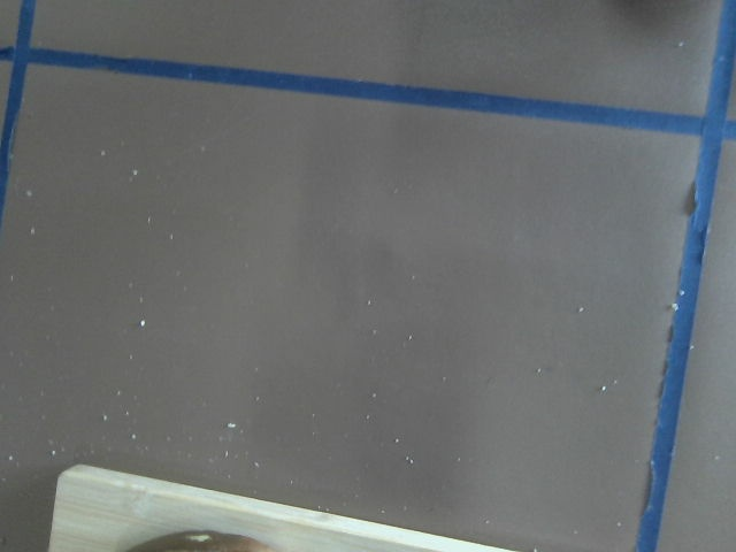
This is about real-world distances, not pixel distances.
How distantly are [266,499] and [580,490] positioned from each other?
17.5 centimetres

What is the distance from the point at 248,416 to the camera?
1.016 feet

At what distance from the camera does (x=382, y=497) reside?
0.299m

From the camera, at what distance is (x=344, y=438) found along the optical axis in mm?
302

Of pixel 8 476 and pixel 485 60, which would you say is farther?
pixel 8 476

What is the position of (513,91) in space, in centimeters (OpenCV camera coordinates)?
(7.9, -10.0, 29.0)

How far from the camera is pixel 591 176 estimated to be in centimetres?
28.4

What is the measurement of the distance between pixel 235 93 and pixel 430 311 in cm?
17.0

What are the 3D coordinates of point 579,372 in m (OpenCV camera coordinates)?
(0.112, 0.052, 0.285)

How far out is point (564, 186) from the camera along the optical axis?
286 mm

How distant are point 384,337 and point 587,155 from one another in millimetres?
147

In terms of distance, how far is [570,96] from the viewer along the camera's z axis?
0.286 m

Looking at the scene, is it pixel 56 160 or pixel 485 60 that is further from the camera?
pixel 56 160

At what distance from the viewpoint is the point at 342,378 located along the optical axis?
30.3 centimetres

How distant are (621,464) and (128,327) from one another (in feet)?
0.952

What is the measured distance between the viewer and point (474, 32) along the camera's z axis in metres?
0.293

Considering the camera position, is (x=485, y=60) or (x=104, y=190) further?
(x=104, y=190)

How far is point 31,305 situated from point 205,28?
7.89 inches

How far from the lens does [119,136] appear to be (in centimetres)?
32.2

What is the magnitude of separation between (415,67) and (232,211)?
0.436ft

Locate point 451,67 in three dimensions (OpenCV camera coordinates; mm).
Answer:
(45, -115, 295)
